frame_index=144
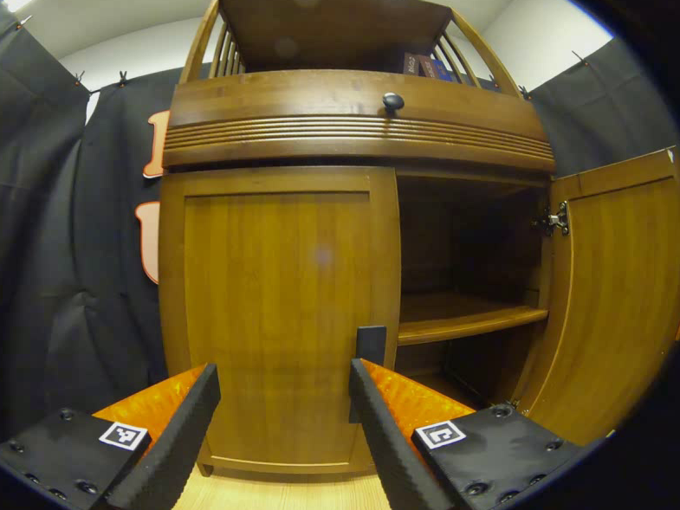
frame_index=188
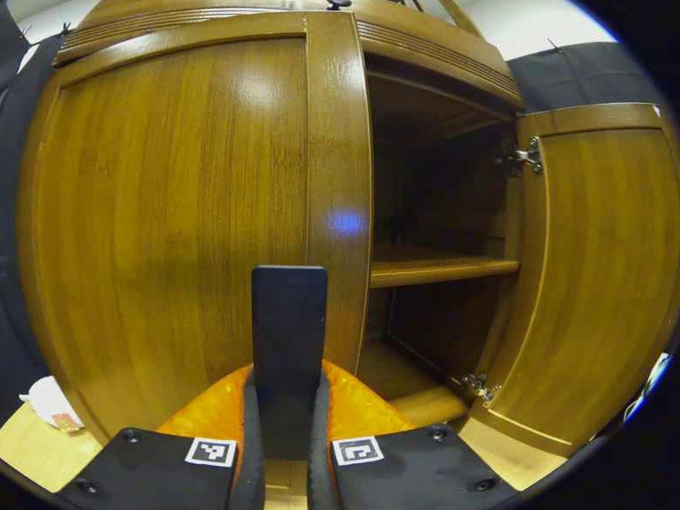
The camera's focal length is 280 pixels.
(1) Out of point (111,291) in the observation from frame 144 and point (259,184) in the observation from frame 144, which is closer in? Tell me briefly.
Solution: Going with point (259,184) in the observation from frame 144.
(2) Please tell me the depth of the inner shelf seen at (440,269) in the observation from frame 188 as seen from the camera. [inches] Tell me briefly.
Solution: 10.6 inches from the camera.
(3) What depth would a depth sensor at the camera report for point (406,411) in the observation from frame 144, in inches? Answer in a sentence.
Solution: The depth is 3.8 inches.
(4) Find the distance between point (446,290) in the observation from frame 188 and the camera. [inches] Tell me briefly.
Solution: Maybe 19.2 inches.
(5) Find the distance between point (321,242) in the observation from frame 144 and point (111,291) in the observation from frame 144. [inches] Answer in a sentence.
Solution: That's roughly 34.9 inches.
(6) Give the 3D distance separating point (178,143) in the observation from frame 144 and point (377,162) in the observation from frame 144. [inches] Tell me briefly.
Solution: 9.7 inches
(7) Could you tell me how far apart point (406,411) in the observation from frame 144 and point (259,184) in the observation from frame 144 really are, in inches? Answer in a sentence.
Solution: That's roughly 11.0 inches.
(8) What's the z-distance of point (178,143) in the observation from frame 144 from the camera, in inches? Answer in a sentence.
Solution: The camera is 10.6 inches from point (178,143) in the observation from frame 144.
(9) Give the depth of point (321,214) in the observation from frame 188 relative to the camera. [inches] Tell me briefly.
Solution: Looks like 6.4 inches.
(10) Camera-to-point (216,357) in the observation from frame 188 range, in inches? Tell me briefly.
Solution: Close to 7.1 inches.
